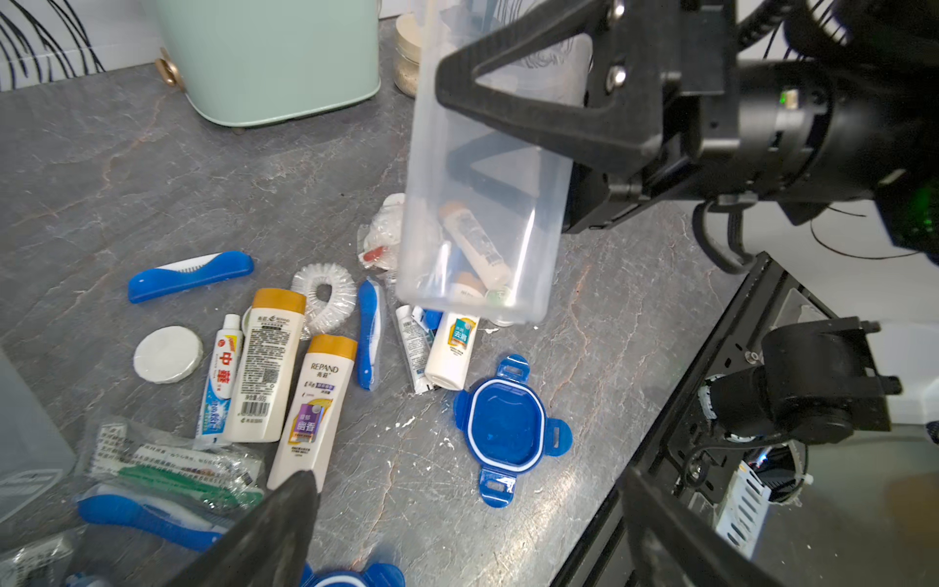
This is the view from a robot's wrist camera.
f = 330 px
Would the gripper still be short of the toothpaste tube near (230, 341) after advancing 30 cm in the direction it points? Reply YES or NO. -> NO
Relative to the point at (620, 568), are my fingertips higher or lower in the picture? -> In the picture, the fingertips appear higher than the point at (620, 568).
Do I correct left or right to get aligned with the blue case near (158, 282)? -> left
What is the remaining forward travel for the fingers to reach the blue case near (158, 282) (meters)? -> Close to 0.209 m.
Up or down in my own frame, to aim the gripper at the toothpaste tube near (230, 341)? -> To aim directly at the toothpaste tube near (230, 341), the end effector must shift, in its own frame, down.
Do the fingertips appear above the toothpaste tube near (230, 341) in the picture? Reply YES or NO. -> NO.
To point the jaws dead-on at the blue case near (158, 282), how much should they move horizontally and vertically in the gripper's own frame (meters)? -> To line the gripper up with the blue case near (158, 282) in its own frame, it should move 0.280 m to the left and 0.035 m down.
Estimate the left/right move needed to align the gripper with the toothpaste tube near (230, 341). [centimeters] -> 20.5 cm to the left to line up with the toothpaste tube near (230, 341).
